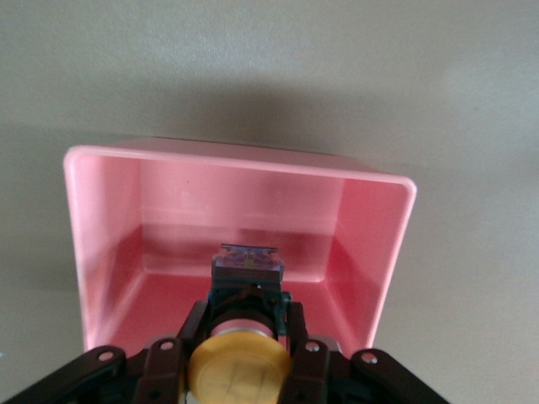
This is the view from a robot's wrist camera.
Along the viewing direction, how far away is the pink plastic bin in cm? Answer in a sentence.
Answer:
The pink plastic bin appears at a camera distance of 20.8 cm.
